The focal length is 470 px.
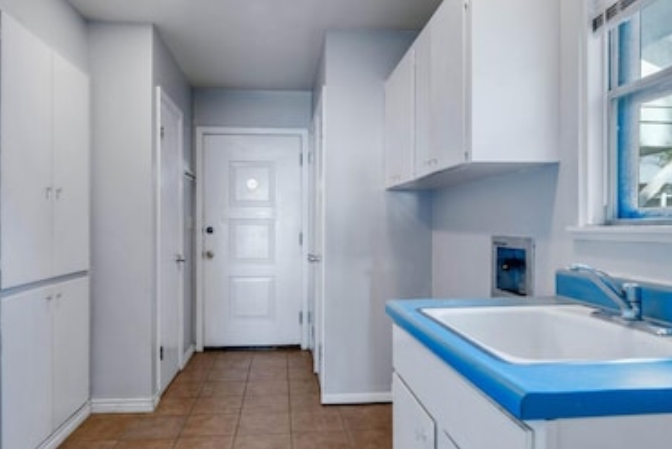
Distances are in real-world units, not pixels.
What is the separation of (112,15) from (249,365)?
2721 millimetres

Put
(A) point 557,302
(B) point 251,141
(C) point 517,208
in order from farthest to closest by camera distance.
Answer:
(B) point 251,141 > (C) point 517,208 > (A) point 557,302

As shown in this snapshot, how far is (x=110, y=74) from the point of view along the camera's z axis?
292 centimetres

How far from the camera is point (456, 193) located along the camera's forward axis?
2.63m

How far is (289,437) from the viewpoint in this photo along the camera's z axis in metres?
2.56

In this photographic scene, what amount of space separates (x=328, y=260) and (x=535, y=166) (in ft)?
5.13

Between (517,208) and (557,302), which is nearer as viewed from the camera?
(557,302)

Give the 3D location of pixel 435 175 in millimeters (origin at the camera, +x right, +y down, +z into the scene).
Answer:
(454, -220, 2194)

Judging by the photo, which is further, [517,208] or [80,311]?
[80,311]

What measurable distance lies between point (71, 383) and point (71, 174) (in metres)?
1.15

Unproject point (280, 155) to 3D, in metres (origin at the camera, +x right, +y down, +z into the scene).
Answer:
(-0.52, -0.63, 4.43)

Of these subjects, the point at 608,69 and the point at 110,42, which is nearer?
the point at 608,69

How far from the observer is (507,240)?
6.70ft

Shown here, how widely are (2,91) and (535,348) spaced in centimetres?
223

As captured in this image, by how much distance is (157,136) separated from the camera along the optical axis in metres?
3.01

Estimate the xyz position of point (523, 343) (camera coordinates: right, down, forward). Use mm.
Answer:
(551, 353, 1392)

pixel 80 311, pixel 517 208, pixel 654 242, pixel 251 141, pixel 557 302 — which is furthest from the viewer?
pixel 251 141

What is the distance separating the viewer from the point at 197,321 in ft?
14.2

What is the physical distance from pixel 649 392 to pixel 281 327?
397 cm

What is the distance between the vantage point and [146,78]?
116 inches

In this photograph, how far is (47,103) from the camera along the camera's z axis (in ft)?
7.61

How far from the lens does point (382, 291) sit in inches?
122

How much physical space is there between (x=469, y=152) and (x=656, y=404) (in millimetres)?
1091
